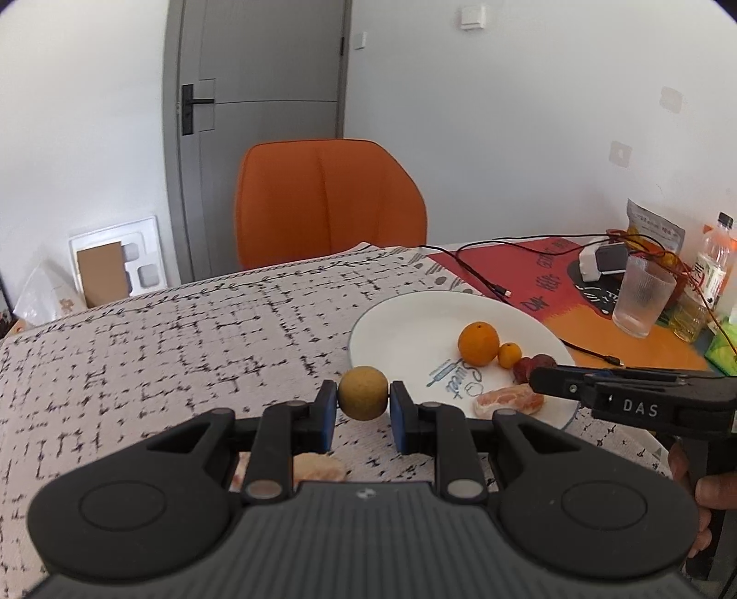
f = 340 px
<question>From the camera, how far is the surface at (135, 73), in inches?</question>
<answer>37.6 in.</answer>
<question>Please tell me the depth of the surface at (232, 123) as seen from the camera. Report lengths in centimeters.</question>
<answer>132.0 cm.</answer>
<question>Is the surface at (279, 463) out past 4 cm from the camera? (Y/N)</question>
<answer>Y.</answer>
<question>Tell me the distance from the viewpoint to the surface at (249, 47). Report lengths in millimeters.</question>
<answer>1158 mm.</answer>
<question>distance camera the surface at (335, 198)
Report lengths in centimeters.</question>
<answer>78.5 cm.</answer>
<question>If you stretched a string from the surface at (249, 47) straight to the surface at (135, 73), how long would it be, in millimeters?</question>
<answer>534 mm.</answer>
